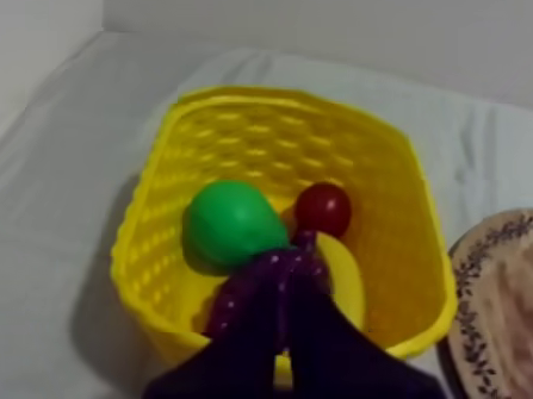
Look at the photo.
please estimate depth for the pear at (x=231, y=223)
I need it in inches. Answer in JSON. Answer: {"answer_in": 13.0}
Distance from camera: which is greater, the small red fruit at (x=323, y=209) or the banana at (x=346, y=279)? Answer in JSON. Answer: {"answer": "small red fruit"}
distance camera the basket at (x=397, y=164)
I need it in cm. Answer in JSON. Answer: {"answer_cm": 34.3}
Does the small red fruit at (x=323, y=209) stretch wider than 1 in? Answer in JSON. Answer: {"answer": true}
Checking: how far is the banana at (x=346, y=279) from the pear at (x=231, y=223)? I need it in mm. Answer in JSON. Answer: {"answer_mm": 92}
